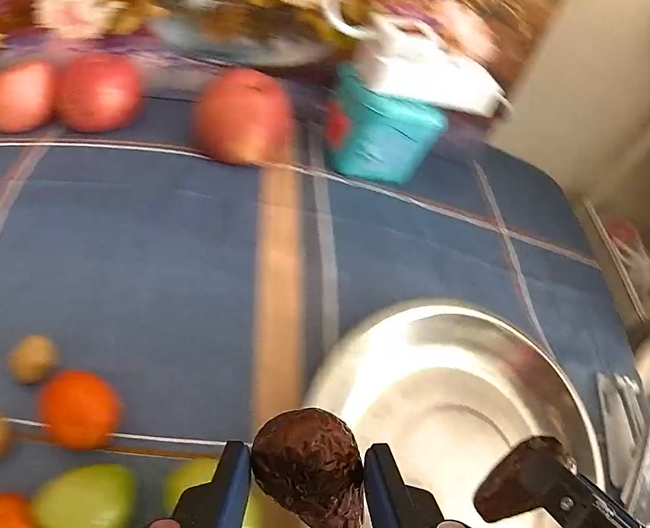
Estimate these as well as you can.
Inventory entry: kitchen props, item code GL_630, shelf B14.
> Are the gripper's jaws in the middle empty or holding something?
Holding something
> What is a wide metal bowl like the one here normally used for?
It is normally used for holding, mixing or serving food.
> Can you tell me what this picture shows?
A gripper holds a dark, wrinkled item near a shiny metal bowl on a blue lined cloth, with fruit and a teal container around it.
> Range to the spot at 288,184?
31.3 cm.
> Hey, which is nearer the camera, the spot at 589,461 or the teal box at 386,137?
The spot at 589,461.
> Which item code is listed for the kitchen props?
The item code listed is GL_630.
> Of the spot at 495,426 and the dark wrinkled fruit at 313,486, which lies nearer to the camera?
The dark wrinkled fruit at 313,486.
> Verify: the spot at 311,186 has smaller depth from the camera than the steel bowl at 462,343.
No.
